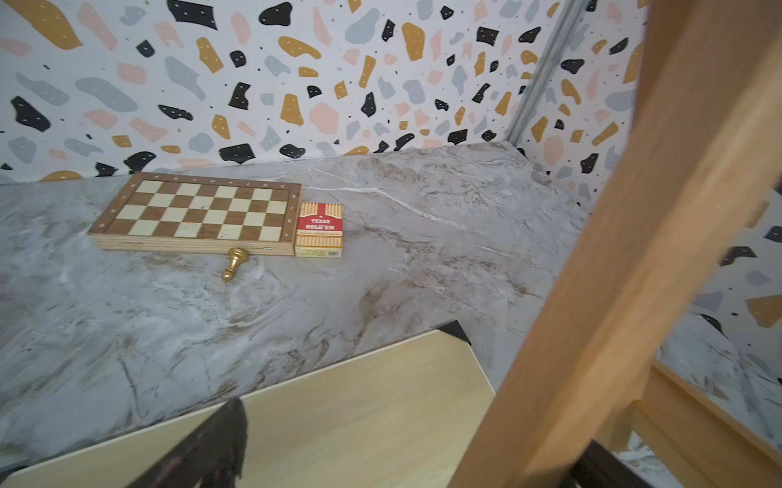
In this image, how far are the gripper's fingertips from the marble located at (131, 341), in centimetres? 33.1
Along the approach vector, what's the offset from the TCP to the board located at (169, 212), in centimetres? 28.1
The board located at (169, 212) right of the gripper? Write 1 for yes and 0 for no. 0
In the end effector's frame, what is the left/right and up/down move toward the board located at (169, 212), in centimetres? left by 28.4, down by 2.8
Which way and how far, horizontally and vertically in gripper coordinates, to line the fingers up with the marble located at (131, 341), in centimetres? left by 26.7, down by 11.7
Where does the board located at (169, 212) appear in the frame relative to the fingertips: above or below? above
